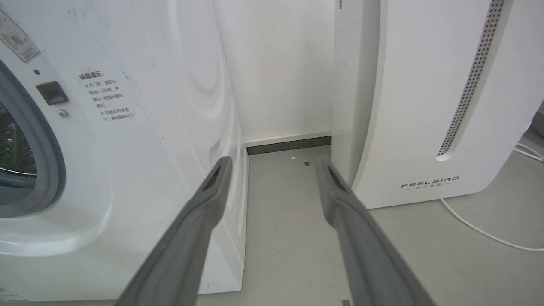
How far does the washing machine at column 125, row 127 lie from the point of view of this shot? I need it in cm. About 20.5 cm from the camera.
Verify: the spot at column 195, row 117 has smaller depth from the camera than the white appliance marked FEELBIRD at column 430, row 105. Yes.
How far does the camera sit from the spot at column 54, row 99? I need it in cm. It's 20.3 cm away.
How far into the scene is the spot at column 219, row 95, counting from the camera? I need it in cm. I'd estimate 49.3 cm.
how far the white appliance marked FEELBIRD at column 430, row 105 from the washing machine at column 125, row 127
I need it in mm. The distance is about 473 mm.
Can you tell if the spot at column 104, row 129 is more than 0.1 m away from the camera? Yes.
